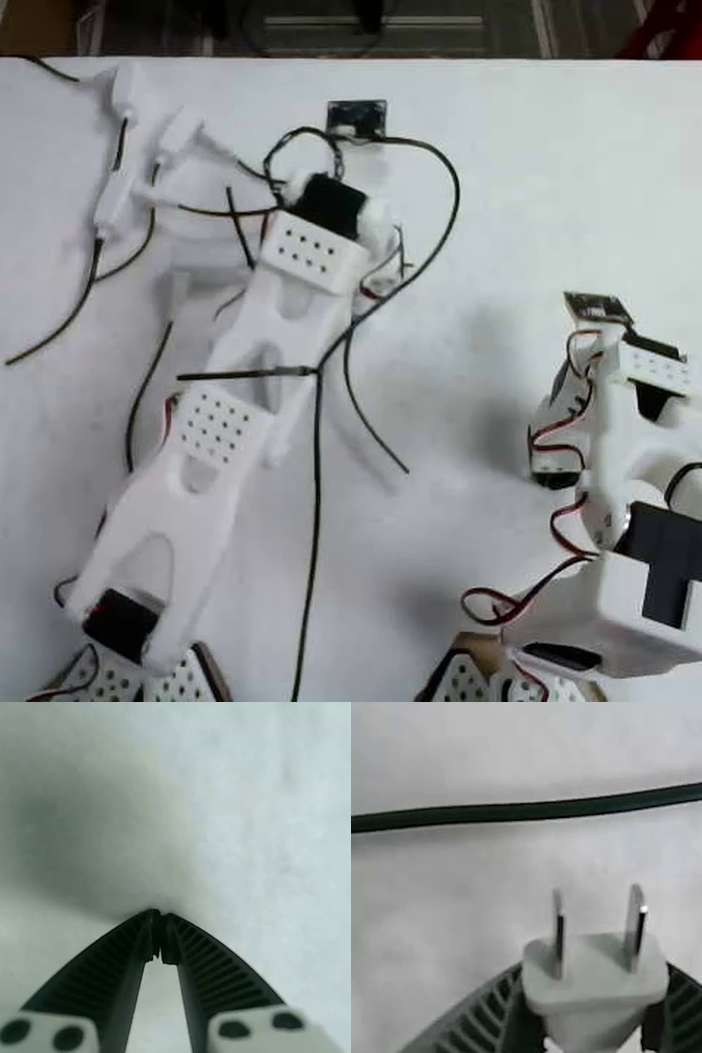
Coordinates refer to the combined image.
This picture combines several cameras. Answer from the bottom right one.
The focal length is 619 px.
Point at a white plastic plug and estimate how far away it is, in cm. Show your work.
Location: (587, 973)
Edge pixels: (535, 1011), (667, 966)
Span in pixels = sqrt((667 - 535)**2 + (1011 - 966)**2) = 139 px
Physical span ~ 2.7 cm
Distance = focal length * physical span / span in pixels = 619 * 2.7 / 139 = 12.0 cm
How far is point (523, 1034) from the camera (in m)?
0.11
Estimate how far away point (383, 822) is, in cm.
16.5
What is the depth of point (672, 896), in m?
0.18
